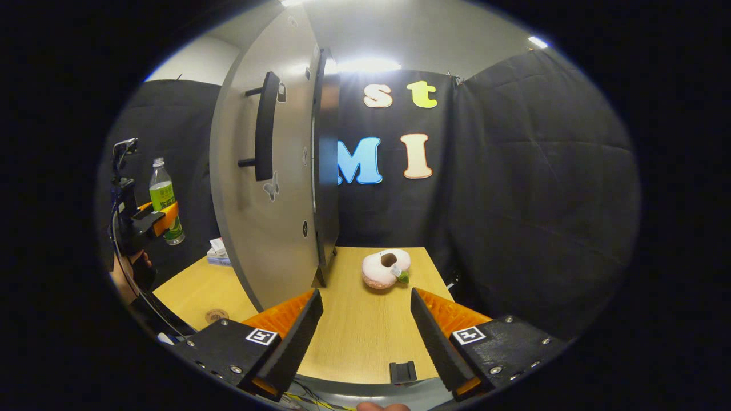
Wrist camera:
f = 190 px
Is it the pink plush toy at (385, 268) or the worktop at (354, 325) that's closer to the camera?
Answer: the worktop
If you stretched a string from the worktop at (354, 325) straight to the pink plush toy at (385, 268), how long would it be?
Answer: 9.3 inches
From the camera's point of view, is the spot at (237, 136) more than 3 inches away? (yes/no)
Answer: yes
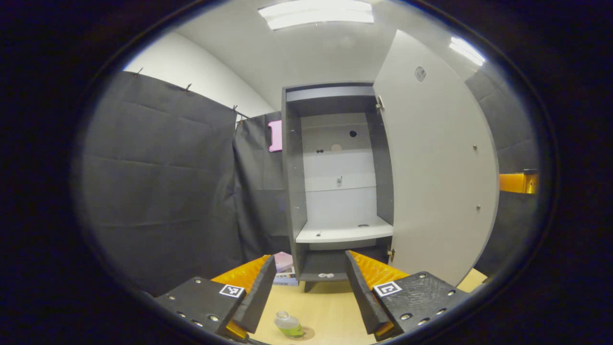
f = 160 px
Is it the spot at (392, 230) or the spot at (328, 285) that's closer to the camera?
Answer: the spot at (392, 230)
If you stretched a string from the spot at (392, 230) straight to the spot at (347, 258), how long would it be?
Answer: 17.8 inches
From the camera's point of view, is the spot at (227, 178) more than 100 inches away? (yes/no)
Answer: no
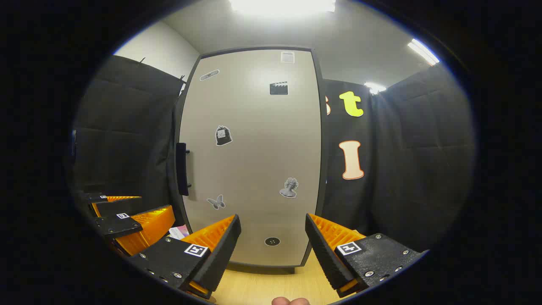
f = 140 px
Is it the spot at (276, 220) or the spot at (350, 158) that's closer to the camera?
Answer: the spot at (276, 220)
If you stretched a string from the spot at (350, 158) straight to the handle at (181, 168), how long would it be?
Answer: 37.1 inches
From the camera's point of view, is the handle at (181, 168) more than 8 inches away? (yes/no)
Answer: yes
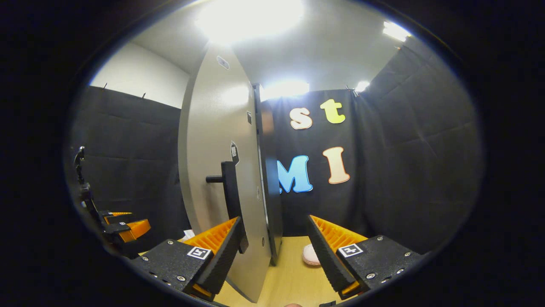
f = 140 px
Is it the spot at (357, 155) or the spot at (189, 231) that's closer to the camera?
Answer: the spot at (189, 231)
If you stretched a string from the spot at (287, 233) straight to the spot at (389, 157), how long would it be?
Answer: 36.1 inches
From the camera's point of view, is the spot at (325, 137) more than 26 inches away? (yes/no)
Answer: yes
